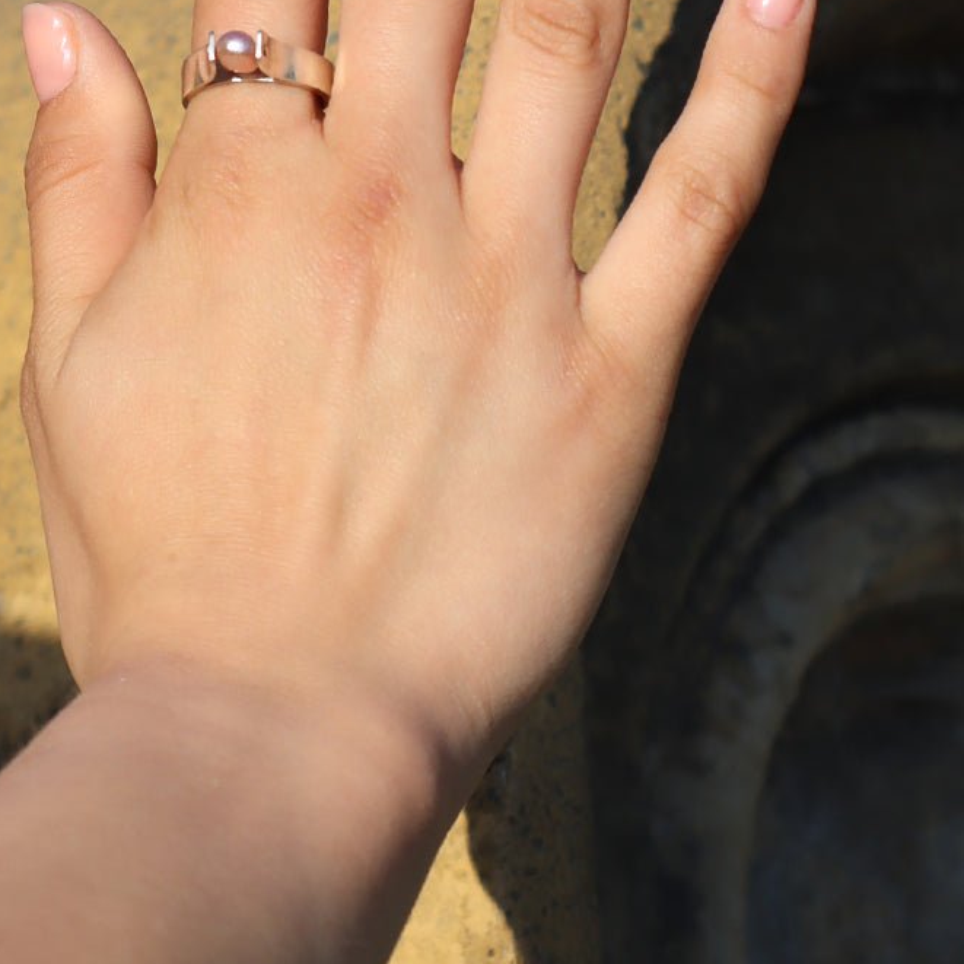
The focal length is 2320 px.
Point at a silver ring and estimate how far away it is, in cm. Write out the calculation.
Location: (254, 64)
Endpoints: (185, 63), (331, 67)
Apparent span = sqrt((331 - 185)^2 + (67 - 63)^2) = 146 px
Real span ≈ 2.1 cm
Distance = focal length * real span / apparent span = 2320 * 2.1 / 146 = 33.4 cm
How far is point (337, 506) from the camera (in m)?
0.301
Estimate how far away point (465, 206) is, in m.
0.322
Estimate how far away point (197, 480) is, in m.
0.300
